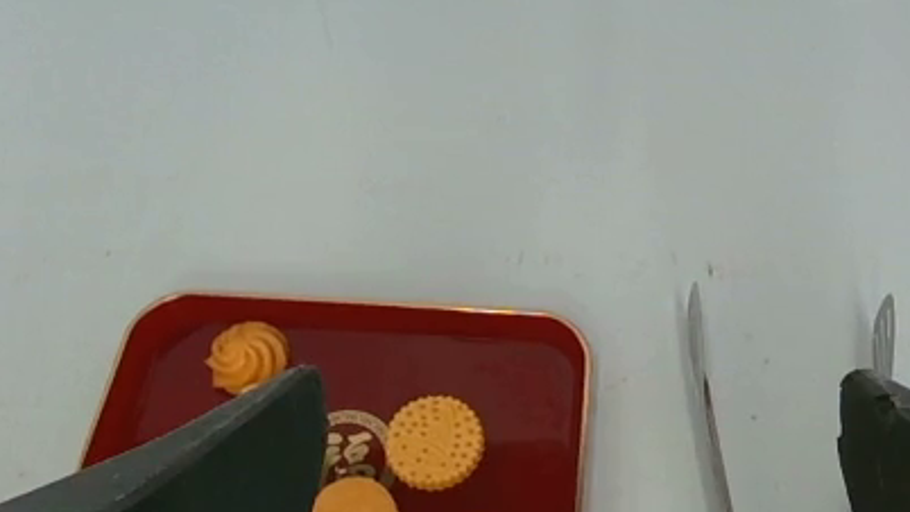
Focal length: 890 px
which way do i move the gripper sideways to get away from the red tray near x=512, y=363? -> Right
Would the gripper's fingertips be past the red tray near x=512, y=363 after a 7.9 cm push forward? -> No
